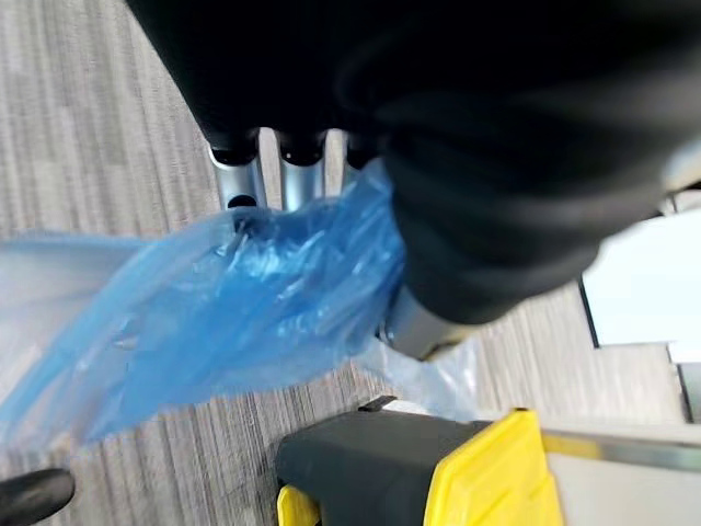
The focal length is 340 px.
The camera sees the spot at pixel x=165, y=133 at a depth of 62.9 centimetres.
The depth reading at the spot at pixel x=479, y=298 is 7.4 centimetres.
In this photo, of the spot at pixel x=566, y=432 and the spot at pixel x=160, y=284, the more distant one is the spot at pixel x=566, y=432.
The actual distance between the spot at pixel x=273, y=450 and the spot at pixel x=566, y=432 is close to 53.2 centimetres.
